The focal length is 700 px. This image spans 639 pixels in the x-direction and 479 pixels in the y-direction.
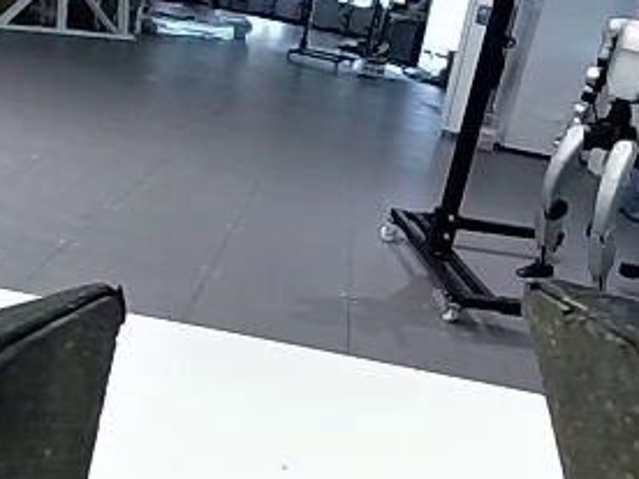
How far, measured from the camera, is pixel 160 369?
1.354ft

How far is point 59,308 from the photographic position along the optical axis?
84mm

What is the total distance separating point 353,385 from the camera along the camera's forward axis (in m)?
0.439

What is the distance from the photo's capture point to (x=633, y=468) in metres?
0.071

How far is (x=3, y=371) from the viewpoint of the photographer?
2.72 inches

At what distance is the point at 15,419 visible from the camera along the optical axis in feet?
0.232

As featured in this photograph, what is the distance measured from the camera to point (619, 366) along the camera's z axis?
0.074 metres

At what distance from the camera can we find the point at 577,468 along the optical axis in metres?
0.084
